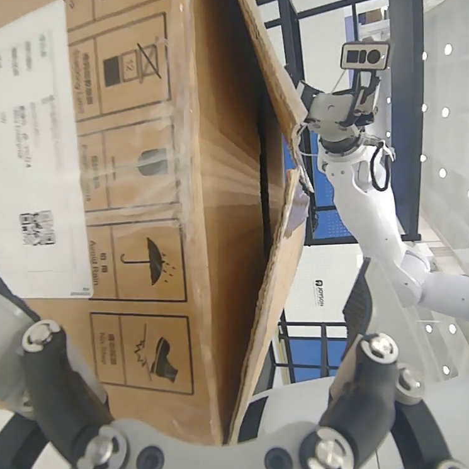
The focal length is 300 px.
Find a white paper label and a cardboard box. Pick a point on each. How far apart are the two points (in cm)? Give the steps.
White paper label: pixel (14, 83), depth ≈ 14.1 cm
Cardboard box: pixel (185, 104), depth ≈ 12.0 cm
Gap across the image ≈ 8.8 cm
Depth gap = 14.1 - 12.0 = 2.1 cm
Total distance = √(gap across the image² + depth gap²) = √(8.8² + 2.1²) = 9.0 cm
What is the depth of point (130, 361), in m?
0.15
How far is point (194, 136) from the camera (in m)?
0.12
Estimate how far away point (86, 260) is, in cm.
14.5
